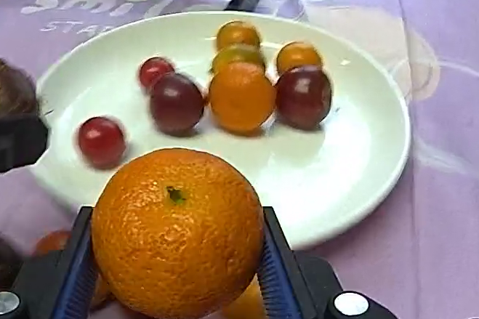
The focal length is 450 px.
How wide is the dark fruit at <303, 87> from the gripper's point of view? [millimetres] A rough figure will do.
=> 37
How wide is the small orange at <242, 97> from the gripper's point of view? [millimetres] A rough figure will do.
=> 43
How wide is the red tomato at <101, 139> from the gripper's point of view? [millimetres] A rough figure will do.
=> 30
